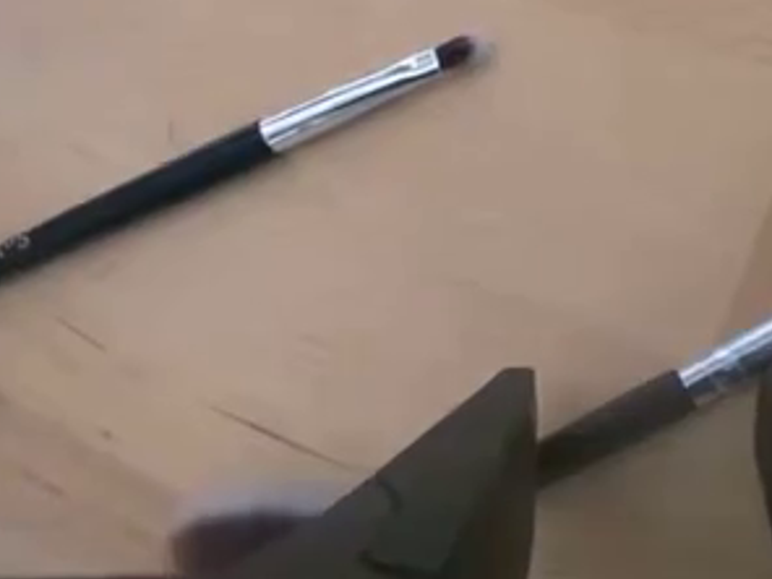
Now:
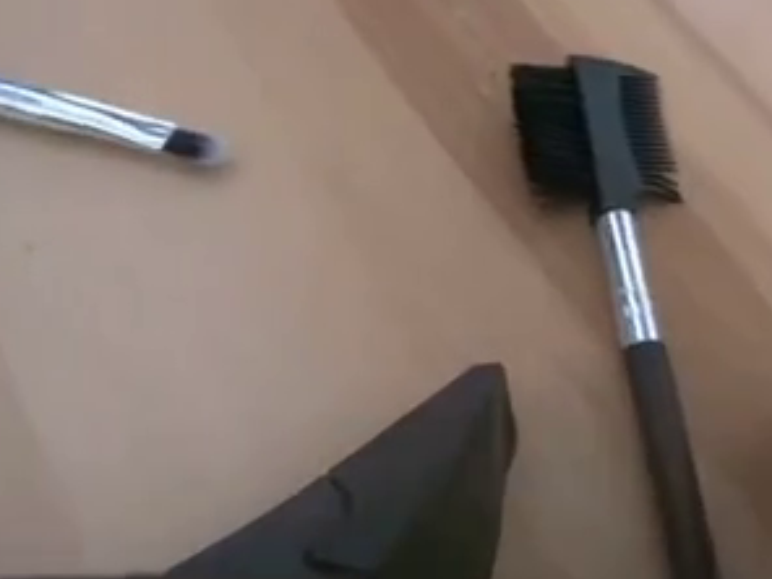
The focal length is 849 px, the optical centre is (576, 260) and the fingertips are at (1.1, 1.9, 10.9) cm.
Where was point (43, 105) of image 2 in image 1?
[329, 107]
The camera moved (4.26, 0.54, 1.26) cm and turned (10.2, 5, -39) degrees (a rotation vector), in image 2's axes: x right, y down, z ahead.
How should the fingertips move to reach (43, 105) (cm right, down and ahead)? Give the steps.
In image 1: (329, 107)
Lens distortion: small
Corrected for the turn = (329, 107) rotated by (-10.2, -5, 39) degrees = (364, 103)
Disparity in x = 364 - 43 = 321 px
Pixels from centre = 364 - 576 = -212 px
Depth = (focal length * move right - pixels from centre * move ahead) / disparity = (849 * 4.26 - (-212) * 1.26) / 321 = (3616.74 - (-267.12)) / 321 = 3883.86 / 321 = 12.1 cm
Right of the camera = (x - centre x) * depth / focal length = (43 - 576) * 12.1 / 849 = -7.6 cm
Down from the camera = (y - centre y) * depth / focal length = (105 - 260) * 12.1 / 849 = -2.2 cm
Offset = (right, down, depth) - fingertips = (-7.6, -2.2, 12.1) - (1.1, 1.9, 10.9) = (-8.7, -4.1, 1.2) cm
If I closed now, would that point be between the fingertips? no
